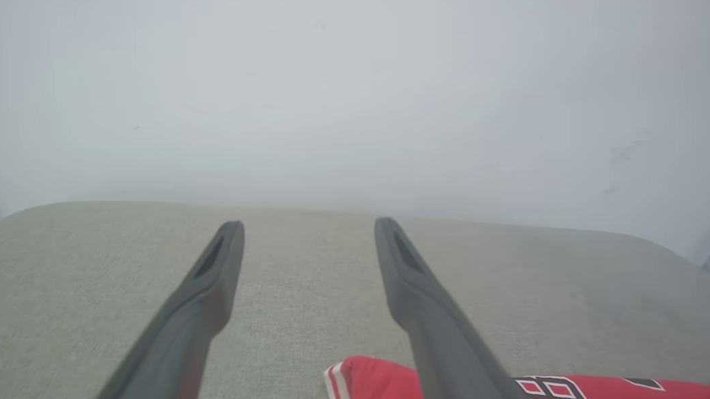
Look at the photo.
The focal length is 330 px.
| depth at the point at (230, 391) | 235 mm |
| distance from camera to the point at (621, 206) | 880 mm |
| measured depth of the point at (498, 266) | 445 mm |
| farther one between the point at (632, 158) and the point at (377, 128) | the point at (632, 158) |
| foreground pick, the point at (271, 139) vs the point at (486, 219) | the point at (271, 139) |
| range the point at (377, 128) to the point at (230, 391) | 527 mm |
